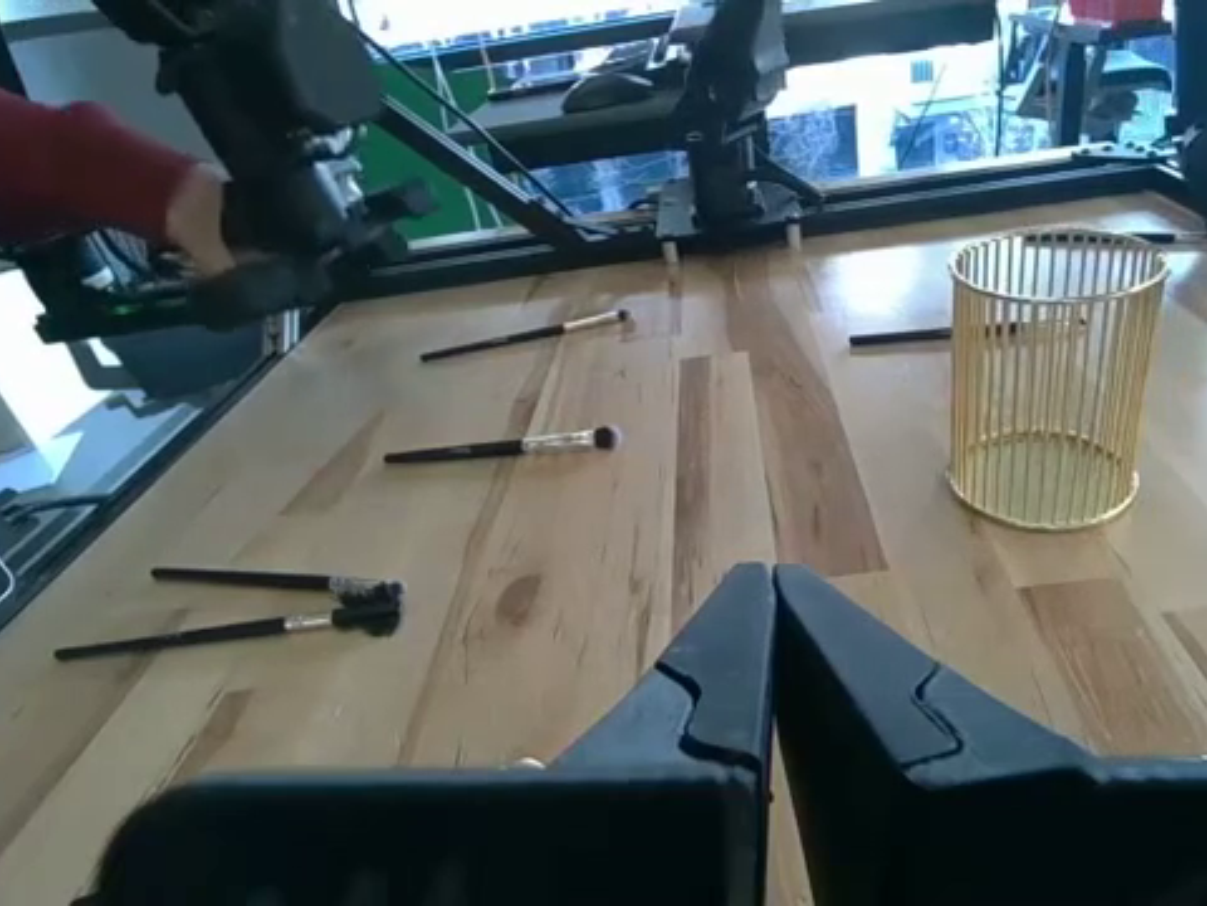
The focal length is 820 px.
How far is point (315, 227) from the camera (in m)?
0.40
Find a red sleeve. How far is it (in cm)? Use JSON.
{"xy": [11, 154], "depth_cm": 39.3}
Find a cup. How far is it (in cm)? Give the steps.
Location: (1049, 378)
Edge pixels: (951, 380), (1147, 380)
Size in the image = 1147 - 951 = 196 px
Physical size ~ 7.3 cm
Depth = focal length * physical size / size in the image = 820 * 7.3 / 196 = 30.5 cm
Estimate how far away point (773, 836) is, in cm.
23.2
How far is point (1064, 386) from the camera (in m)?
0.30
